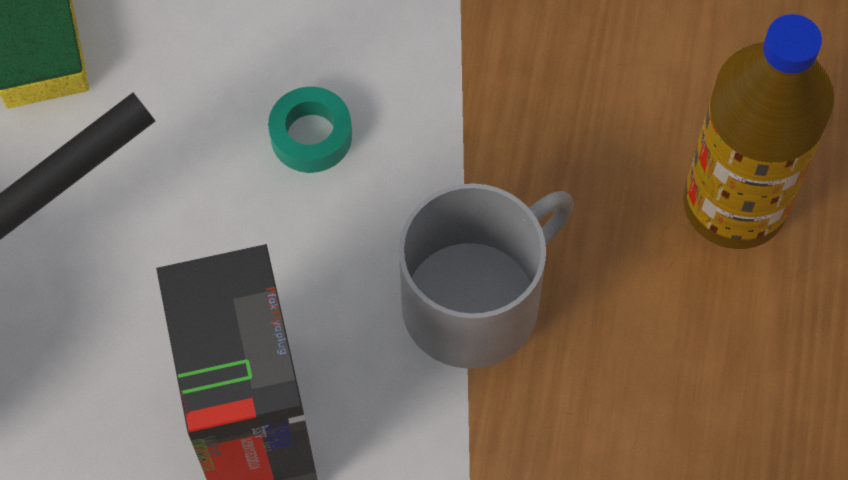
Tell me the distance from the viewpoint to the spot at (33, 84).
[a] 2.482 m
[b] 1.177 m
[b] 1.177 m
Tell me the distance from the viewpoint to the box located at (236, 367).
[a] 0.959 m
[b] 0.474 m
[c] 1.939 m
[a] 0.959 m
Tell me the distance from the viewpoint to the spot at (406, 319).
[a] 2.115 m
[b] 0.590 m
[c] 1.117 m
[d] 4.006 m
[c] 1.117 m
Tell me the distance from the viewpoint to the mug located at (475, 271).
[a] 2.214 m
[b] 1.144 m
[b] 1.144 m
